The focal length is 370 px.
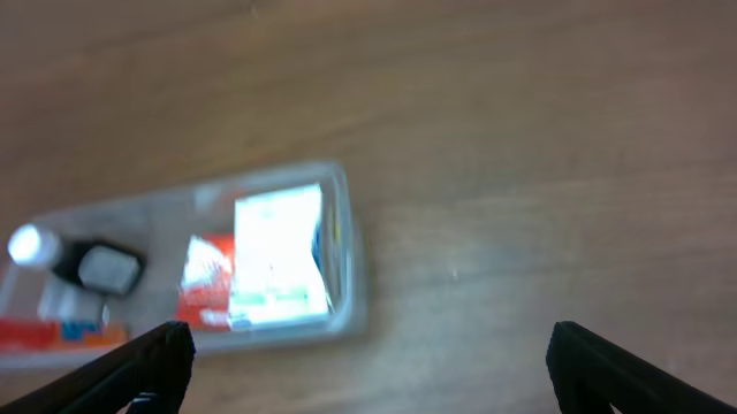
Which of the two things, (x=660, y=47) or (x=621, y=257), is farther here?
(x=660, y=47)

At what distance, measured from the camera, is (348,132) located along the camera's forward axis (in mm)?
434

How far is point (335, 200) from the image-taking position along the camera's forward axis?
0.286m

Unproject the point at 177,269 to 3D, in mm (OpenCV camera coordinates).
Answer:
(-208, 71, 412)

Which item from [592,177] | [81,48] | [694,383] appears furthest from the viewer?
[81,48]

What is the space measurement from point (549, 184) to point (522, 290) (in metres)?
0.106

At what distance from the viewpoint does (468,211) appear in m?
0.362

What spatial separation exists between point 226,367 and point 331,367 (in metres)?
0.105

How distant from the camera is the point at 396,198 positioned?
38.6cm

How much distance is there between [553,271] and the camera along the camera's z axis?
0.321 metres

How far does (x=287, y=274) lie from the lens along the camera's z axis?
294mm

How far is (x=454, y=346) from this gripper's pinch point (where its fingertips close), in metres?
0.249

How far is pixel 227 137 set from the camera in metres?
0.477

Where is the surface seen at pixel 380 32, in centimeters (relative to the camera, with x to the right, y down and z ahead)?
(2.0, -22.6, 48.7)

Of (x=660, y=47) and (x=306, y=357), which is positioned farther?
(x=660, y=47)

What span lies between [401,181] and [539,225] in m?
0.139

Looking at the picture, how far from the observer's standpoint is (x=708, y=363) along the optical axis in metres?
0.271

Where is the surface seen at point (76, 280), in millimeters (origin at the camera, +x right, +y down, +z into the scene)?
(-280, 72, 359)

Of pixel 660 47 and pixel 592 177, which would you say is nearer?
pixel 592 177

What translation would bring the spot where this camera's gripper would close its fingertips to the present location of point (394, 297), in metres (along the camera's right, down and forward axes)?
(0.027, 0.050, 0.251)

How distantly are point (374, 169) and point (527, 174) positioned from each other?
0.154 m

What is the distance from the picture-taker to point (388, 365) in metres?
0.323

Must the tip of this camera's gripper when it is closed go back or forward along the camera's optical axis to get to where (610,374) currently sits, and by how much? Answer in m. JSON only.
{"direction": "back", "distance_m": 0.025}

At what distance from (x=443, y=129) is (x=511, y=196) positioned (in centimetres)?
10.4

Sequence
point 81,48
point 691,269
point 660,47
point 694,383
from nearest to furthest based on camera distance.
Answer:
point 694,383 → point 691,269 → point 660,47 → point 81,48

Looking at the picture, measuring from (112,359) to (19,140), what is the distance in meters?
0.721

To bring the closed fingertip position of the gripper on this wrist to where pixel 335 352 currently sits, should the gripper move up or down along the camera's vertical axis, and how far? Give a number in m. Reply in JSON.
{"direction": "down", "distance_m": 0.098}
